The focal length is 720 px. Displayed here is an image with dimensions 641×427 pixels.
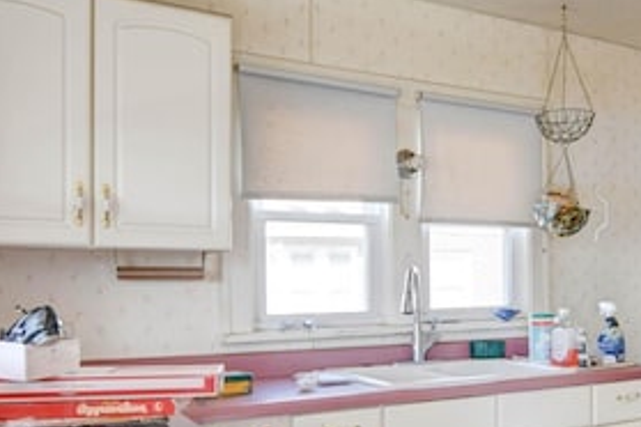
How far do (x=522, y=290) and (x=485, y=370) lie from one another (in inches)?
23.7

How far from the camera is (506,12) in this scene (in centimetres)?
335

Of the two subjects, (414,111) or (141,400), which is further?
(414,111)

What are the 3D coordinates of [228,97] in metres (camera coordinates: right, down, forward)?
(-0.29, -0.37, 2.52)

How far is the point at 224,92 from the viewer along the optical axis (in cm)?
251

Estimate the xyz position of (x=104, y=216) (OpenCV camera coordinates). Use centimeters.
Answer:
(-64, 2, 234)

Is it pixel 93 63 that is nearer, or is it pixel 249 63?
pixel 93 63

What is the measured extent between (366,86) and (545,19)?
1.02 meters

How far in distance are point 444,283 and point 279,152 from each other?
3.17ft

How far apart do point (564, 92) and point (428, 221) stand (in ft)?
3.50

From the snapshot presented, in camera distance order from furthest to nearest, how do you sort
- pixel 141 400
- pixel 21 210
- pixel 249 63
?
pixel 249 63, pixel 21 210, pixel 141 400

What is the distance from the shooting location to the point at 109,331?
261 centimetres

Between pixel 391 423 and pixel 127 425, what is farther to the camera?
pixel 391 423

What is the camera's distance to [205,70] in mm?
2498

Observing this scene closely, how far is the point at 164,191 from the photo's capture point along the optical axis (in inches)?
95.1

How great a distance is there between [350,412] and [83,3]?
1.47 meters

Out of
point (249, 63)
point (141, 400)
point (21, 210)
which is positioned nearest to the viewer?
point (141, 400)

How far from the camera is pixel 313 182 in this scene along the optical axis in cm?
293

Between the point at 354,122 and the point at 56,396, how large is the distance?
1.83 meters

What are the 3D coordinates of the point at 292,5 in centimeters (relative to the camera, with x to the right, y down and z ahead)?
(-9, -81, 301)

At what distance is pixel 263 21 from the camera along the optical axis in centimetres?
295

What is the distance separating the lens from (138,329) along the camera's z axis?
8.68 feet

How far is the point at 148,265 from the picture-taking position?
2.65 meters
